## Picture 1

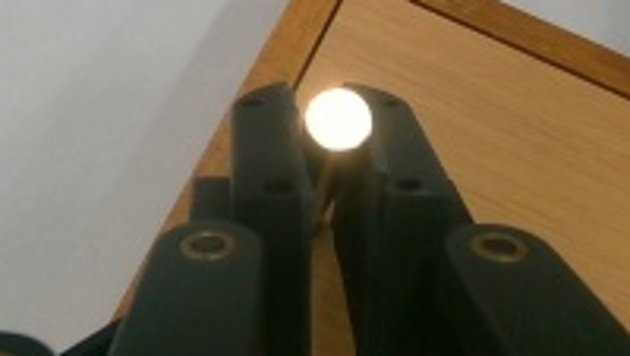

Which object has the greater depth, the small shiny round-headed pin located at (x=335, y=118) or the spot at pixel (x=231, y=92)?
the spot at pixel (x=231, y=92)
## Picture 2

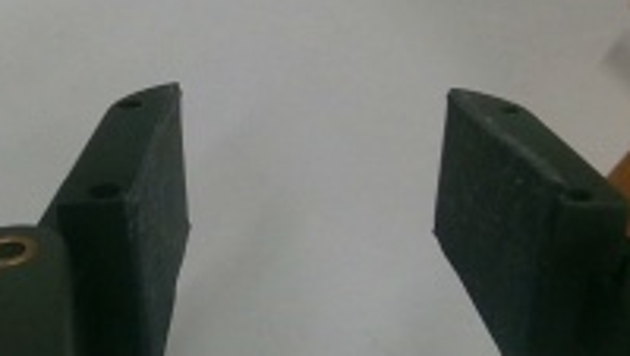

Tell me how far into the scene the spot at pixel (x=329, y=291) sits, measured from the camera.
15.1 cm
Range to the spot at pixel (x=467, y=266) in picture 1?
7.0 cm
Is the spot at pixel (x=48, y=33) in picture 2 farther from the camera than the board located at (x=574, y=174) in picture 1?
yep
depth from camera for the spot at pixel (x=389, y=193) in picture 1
7.7 cm
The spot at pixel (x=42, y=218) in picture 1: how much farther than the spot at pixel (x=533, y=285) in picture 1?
5.5 cm
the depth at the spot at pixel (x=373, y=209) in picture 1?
8.0 cm
